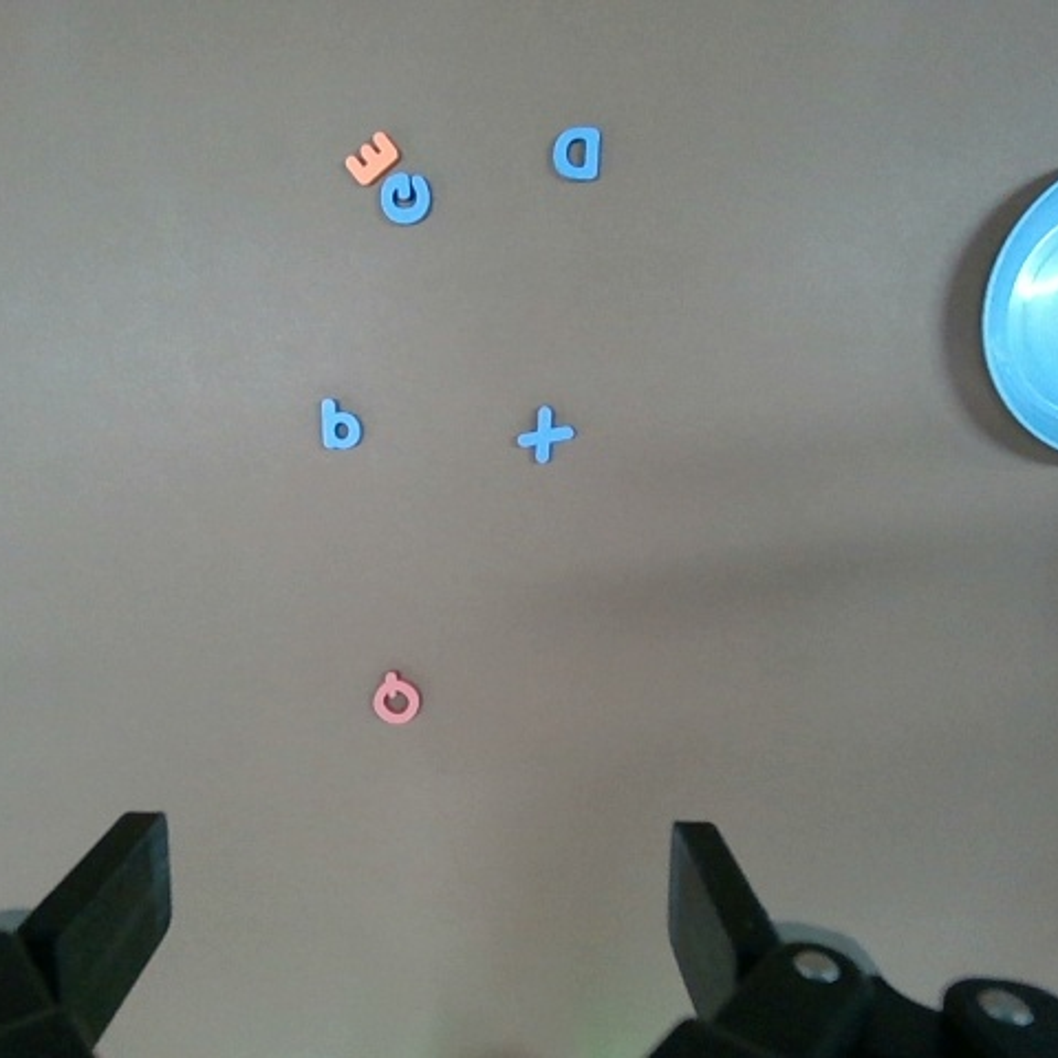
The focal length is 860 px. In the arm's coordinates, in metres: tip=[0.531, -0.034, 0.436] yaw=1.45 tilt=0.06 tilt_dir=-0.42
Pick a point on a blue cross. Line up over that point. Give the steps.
Blue cross: pixel (547, 435)
Where the gripper would land: (471, 533)
Error right in the picture ≈ 0.053 m
Error up in the picture ≈ 0.068 m
Picture right, in the arm's axes = (cos(yaw), sin(yaw)) = (cos(1.45), sin(1.45)) = (0.121, 0.993)
Picture up, in the arm's axes = (-sin(yaw), cos(yaw)) = (-0.993, 0.121)
Move = error right × picture right + error up × picture up = 0.053 × (0.121, 0.993) + 0.068 × (-0.993, 0.121) = (-0.061, 0.061) m
Goal = tip + move = (0.531, -0.034) + (-0.061, 0.061) = (0.470, 0.027) m
Length of the move = √((-0.061)² + 0.061²) = 0.086 m
Lined up to begin with (within 0.02 m)? 0.086 ≥ 0.02, so no
